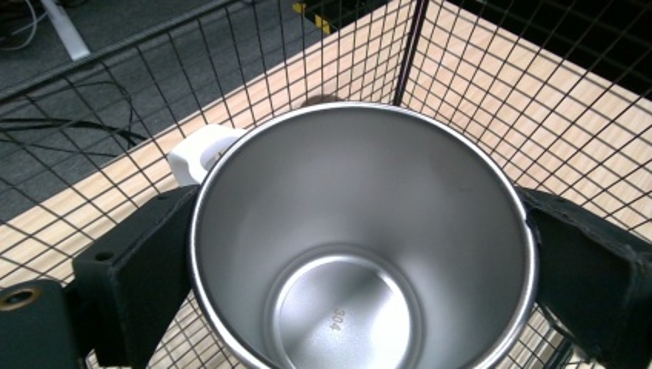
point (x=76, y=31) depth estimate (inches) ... 56.4
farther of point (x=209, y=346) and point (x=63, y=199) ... point (x=63, y=199)
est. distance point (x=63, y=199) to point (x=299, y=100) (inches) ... 8.9
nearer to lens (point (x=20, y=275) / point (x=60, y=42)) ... point (x=20, y=275)
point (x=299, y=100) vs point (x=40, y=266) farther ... point (x=299, y=100)
